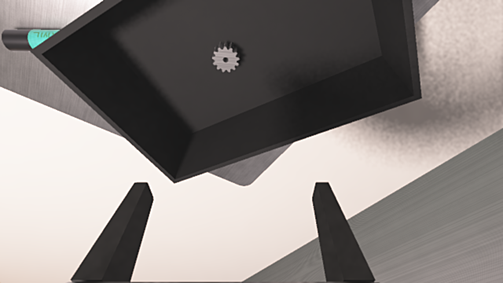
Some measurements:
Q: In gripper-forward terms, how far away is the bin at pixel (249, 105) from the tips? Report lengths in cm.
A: 18.9
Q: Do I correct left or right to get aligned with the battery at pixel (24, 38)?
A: left
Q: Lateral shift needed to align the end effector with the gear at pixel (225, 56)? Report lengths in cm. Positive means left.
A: 1.6
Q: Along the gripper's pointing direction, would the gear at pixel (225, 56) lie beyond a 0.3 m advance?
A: no
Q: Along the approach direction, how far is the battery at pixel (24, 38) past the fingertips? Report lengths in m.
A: 0.175
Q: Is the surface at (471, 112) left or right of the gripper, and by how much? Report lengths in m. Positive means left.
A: -0.281
